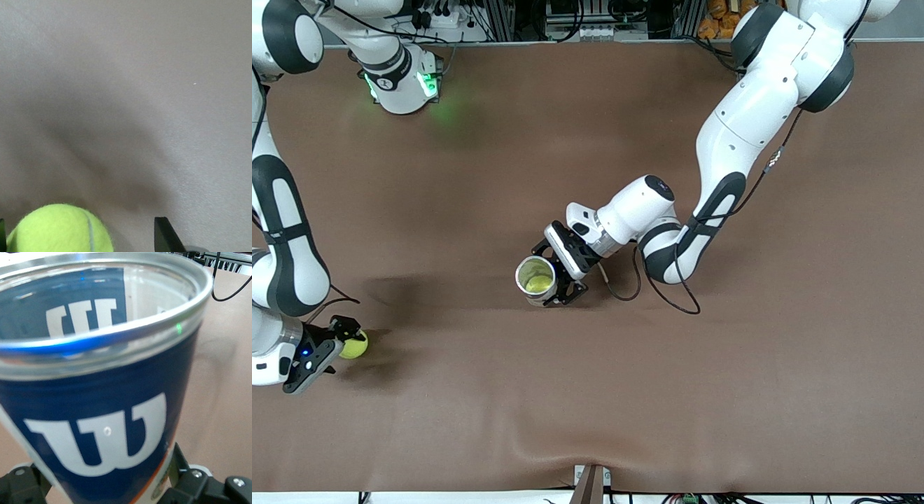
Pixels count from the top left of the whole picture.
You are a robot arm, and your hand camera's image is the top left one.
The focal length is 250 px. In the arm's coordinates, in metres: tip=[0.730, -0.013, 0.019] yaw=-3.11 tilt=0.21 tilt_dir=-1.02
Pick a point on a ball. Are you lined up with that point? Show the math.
Ball: at (57, 250)
Where the gripper would land: (80, 228)
Offset right in the picture ≈ -0.006 m
Offset up in the picture ≈ -0.001 m
Picture right, in the arm's axes = (cos(yaw), sin(yaw)) = (cos(-3.11), sin(-3.11)) = (-1.000, -0.032)
Picture up, in the arm's axes = (-sin(yaw), cos(yaw)) = (0.032, -1.000)
Move = offset right * picture right + offset up * picture up = -0.006 * (-1.000, -0.032) + (-0.001) * (0.032, -1.000) = (0.006, 0.001) m
New position = tip + move = (0.730, -0.013) + (0.006, 0.001) = (0.736, -0.012) m
Length of the move = sqrt(0.006^2 + 0.001^2) = 0.006 m
Lined up (within 0.02 m)? 0.006 < 0.02, so yes
